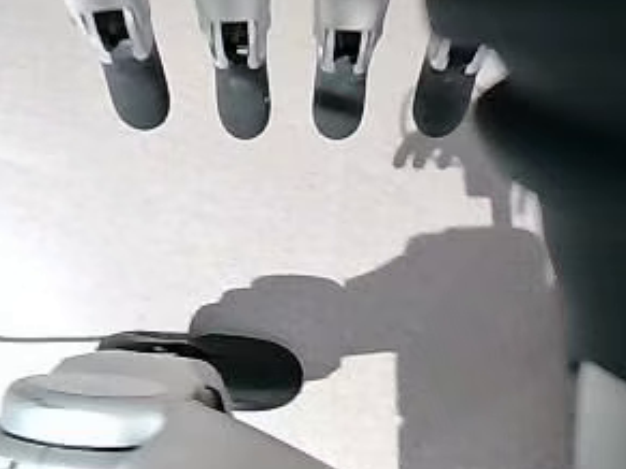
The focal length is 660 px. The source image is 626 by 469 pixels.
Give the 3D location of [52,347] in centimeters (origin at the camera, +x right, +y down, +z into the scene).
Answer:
(-24.4, 10.6, 59.8)

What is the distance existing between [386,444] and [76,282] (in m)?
0.368

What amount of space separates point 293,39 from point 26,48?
26.9 cm

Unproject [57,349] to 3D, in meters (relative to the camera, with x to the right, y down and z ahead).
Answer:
(-0.240, 0.108, 0.598)

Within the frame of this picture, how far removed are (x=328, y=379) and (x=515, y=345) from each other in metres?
0.217

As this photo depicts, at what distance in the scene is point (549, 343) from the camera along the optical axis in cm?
75.9

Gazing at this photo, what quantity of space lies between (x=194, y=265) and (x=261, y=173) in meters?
0.121

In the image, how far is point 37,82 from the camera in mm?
635

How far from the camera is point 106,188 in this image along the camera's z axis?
0.644 metres

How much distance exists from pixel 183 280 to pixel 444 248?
290 millimetres

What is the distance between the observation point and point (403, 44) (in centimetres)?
76.2

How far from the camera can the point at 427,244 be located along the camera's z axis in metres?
0.739

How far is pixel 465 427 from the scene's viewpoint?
721 mm

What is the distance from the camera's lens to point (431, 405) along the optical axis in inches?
28.16

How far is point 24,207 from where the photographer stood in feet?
2.023

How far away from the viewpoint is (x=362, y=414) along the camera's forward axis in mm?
706

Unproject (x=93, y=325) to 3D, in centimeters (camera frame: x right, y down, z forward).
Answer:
(-21.1, 8.8, 61.7)

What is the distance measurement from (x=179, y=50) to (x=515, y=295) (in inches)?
17.70
